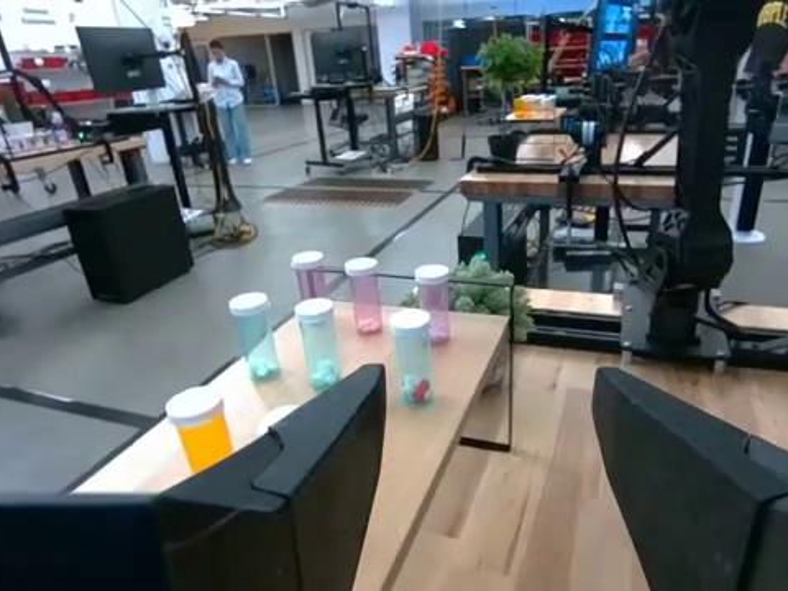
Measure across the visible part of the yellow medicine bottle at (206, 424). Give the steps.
True span ~ 2.2 cm
Edge pixels: (180, 436), (223, 417)
Apparent span = sqrt((223 - 180)**2 + (436 - 417)**2) = 47 px
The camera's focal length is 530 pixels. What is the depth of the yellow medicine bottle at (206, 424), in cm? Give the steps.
Depth = focal length * true span / apparent span = 530 * 2.2 / 47 = 24.8 cm
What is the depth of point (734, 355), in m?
0.639
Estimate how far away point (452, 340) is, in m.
0.441
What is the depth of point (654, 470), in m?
0.083
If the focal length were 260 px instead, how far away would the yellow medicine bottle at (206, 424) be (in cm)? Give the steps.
Depth = focal length * true span / apparent span = 260 * 2.2 / 47 = 12.2 cm
